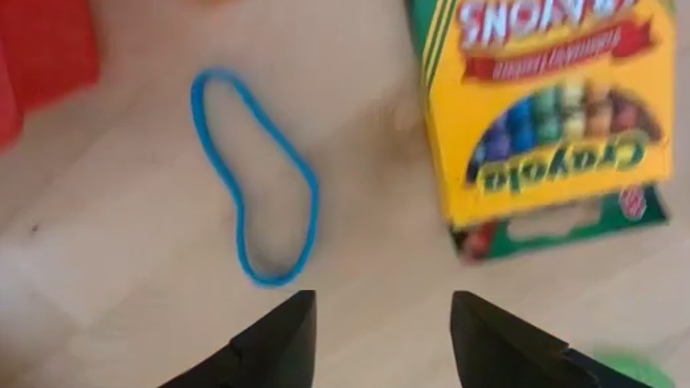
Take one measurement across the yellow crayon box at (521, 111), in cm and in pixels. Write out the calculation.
True size ≈ 7.5 cm
Edge pixels: (425, 111), (672, 111)
Size in pixels = 672 - 425 = 247 px
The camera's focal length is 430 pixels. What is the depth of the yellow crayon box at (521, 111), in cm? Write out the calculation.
Depth = focal length · true size / size in pixels = 430 · 7.5 / 247 = 13.1 cm
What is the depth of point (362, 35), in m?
0.133
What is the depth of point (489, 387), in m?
0.083
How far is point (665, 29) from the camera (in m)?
0.123
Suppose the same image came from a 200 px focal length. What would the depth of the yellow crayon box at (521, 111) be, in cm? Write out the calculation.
Depth = focal length · true size / size in pixels = 200 · 7.5 / 247 = 6.1 cm
